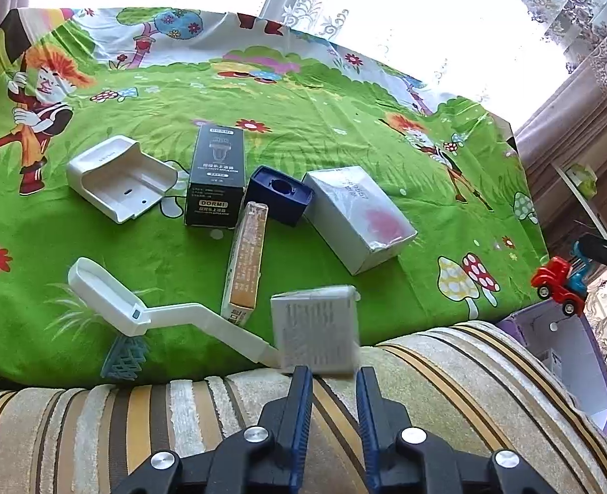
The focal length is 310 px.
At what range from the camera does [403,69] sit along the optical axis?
28.67 inches

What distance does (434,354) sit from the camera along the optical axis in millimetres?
176

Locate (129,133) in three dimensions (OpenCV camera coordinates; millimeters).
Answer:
(-176, -120, 265)

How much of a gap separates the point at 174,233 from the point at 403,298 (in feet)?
0.62

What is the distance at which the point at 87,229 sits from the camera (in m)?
0.19

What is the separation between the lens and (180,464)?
0.06 m

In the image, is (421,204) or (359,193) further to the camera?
(421,204)

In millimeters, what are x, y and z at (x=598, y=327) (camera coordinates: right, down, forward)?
(1688, 382, 1135)

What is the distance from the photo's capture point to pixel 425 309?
25.3 cm

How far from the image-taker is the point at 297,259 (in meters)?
0.24

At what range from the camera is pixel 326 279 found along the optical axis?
9.25 inches

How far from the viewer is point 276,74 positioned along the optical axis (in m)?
0.49

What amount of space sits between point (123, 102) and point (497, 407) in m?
0.45

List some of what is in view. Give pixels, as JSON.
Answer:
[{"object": "small white box", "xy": [316, 329]}]

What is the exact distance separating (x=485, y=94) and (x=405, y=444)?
112.4 centimetres

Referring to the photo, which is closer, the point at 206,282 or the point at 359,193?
the point at 206,282

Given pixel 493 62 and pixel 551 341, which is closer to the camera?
pixel 551 341

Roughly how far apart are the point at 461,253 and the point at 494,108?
894mm
